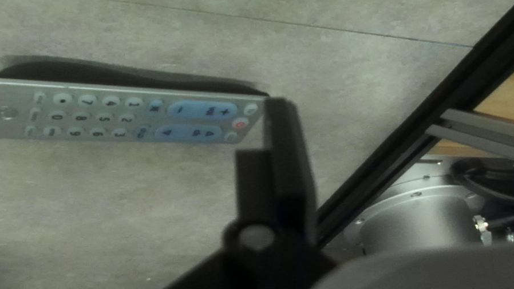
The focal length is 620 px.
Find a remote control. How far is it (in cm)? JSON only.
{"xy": [54, 100], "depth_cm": 30.3}
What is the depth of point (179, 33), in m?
0.32
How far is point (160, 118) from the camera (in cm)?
33.8
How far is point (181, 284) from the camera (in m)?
0.11
